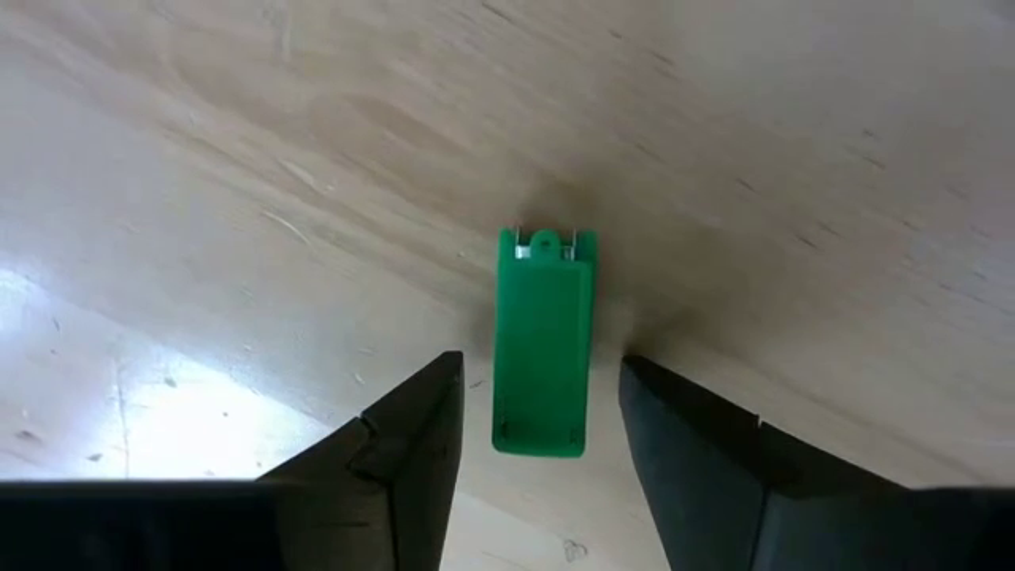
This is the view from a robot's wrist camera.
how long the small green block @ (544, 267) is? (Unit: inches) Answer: 1.5 inches.
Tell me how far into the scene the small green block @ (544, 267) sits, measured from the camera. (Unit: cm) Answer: 8.4 centimeters.
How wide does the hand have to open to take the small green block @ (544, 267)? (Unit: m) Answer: 0.015 meters.
